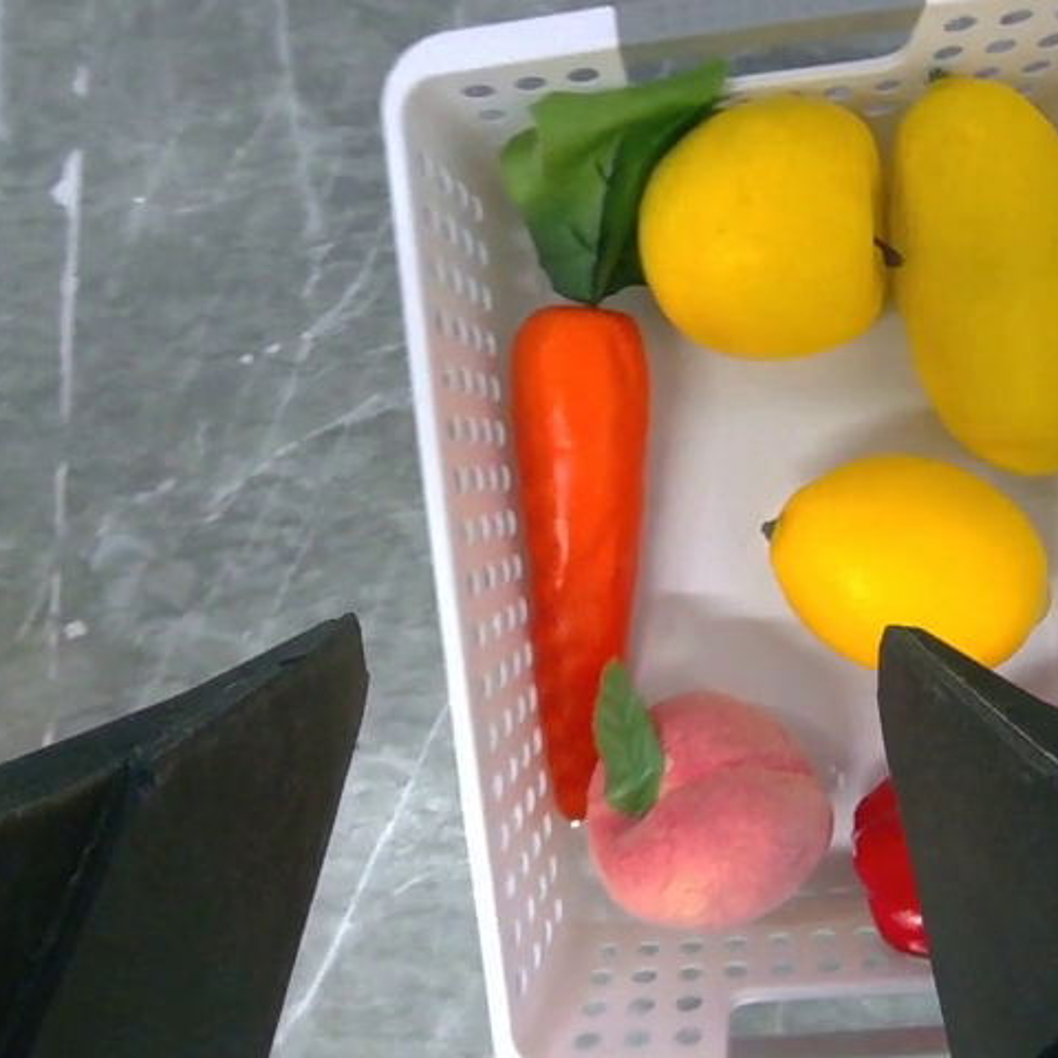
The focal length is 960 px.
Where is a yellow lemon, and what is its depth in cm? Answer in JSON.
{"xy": [904, 541], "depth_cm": 27.6}
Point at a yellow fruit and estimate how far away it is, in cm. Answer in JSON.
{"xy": [761, 199], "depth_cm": 26.3}
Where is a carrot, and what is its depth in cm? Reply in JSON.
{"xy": [580, 353], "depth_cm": 29.1}
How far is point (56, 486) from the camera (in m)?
0.35
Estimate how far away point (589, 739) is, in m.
0.32
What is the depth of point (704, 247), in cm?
26.9
